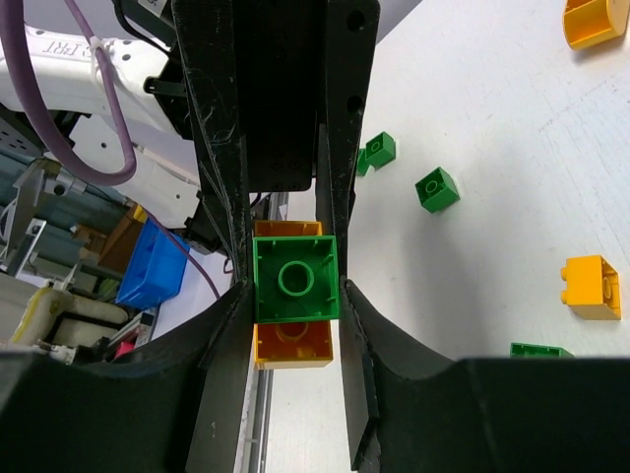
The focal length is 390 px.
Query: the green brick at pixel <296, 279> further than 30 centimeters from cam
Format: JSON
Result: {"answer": false}
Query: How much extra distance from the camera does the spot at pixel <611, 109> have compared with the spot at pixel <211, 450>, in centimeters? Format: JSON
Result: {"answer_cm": 21.5}
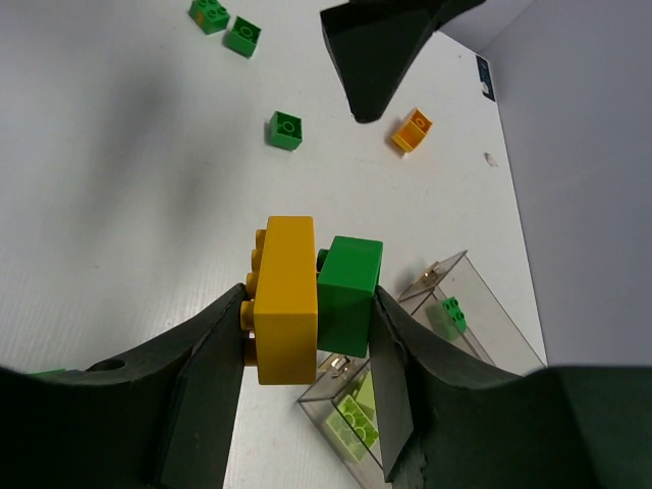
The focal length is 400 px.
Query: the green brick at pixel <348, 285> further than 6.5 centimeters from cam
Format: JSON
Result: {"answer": true}
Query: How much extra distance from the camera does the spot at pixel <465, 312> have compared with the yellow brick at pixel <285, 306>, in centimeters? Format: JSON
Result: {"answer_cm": 37.2}
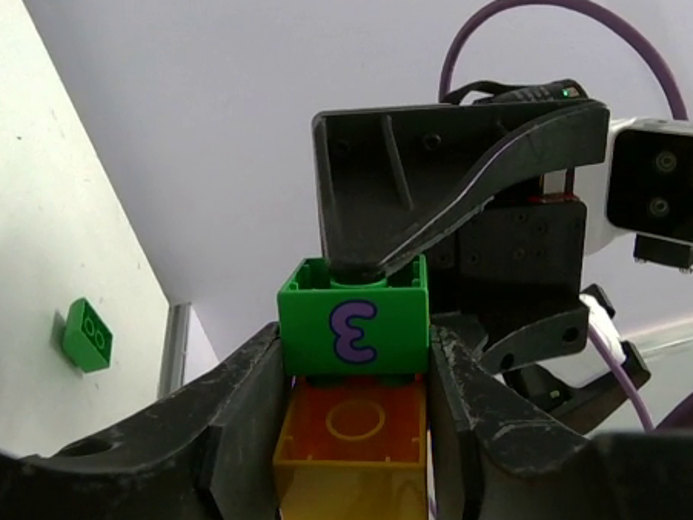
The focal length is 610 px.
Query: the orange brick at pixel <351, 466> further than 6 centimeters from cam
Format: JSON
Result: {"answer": true}
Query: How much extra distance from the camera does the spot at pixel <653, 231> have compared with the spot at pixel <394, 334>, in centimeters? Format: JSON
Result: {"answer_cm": 10.8}
